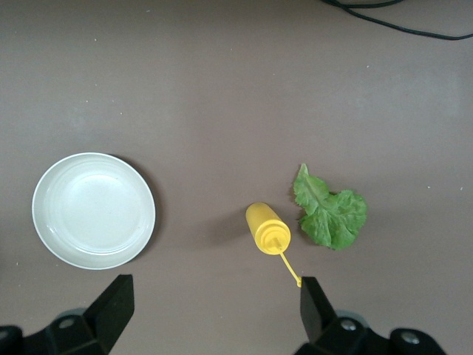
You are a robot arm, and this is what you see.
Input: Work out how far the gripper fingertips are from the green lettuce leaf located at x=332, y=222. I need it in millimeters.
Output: 391
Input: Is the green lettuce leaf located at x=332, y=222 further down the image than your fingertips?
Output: no
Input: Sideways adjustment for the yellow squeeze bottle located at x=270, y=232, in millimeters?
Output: right 54
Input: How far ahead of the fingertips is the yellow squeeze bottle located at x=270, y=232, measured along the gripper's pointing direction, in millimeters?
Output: 201
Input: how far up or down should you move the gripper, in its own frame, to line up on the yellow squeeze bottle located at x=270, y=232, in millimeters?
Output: down 33
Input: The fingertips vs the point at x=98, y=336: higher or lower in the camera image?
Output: higher
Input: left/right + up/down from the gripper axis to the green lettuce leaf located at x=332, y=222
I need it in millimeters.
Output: right 183 / down 58
